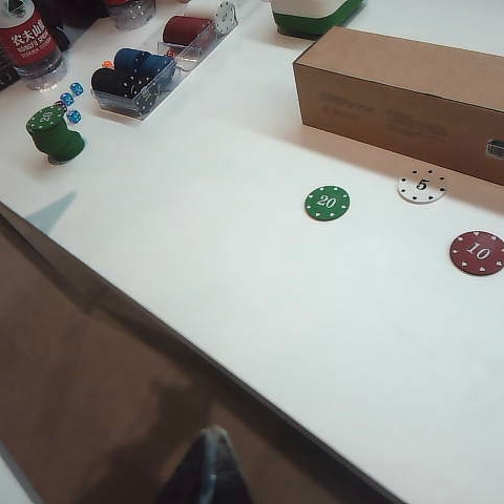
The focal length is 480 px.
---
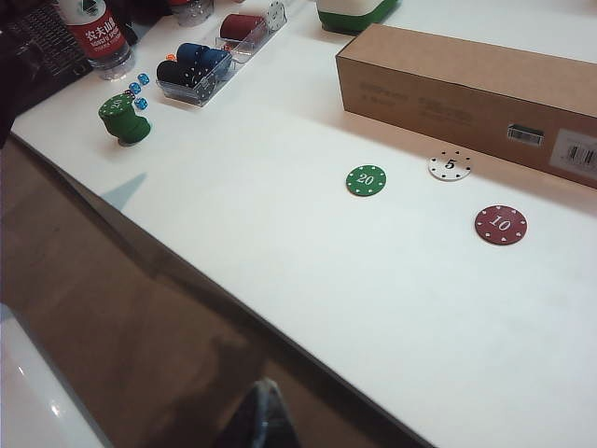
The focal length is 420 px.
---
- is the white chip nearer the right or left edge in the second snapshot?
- right
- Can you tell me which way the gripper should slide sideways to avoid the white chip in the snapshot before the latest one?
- left
